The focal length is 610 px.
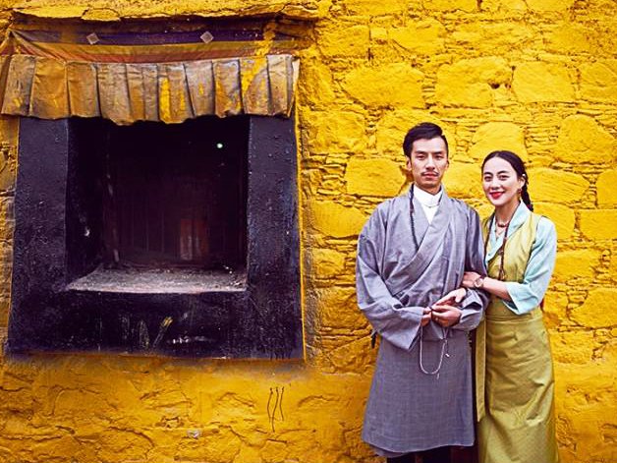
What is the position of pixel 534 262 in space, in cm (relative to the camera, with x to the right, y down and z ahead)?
(91, 13, 245)

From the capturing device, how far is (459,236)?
2.48 m

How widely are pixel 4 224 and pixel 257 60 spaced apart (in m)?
1.54

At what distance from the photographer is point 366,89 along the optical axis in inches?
118

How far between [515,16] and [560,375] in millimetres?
1759

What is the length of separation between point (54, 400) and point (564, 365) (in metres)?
2.56

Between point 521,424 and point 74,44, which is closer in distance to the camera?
point 521,424

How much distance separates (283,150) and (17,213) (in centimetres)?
134

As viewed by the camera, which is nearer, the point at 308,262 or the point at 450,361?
the point at 450,361

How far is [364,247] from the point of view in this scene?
255 cm

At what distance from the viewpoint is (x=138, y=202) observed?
3.35 m

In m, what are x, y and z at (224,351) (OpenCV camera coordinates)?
(-0.41, 0.58, 2.95)

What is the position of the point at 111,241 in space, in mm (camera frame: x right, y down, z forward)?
(-1090, 54, 3372)

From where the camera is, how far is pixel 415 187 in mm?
2585

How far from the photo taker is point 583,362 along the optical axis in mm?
2999

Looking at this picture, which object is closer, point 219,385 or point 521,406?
point 521,406

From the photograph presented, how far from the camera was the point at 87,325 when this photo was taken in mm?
2972

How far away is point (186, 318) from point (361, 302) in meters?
0.94

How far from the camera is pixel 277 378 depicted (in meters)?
3.04

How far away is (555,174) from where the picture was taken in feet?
9.76

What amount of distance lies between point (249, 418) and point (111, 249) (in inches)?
47.0
